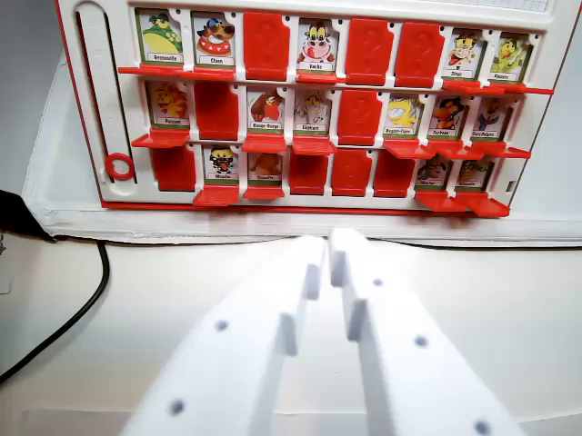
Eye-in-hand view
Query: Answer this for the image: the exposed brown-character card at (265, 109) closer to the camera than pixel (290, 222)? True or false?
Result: true
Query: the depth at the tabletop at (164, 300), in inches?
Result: approx. 9 inches
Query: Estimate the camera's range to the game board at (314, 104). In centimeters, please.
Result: approx. 22 centimeters
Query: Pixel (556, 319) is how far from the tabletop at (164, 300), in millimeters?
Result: approx. 308 millimeters
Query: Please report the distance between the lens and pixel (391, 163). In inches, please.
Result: approx. 9 inches
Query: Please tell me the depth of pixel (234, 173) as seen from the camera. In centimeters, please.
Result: approx. 24 centimeters
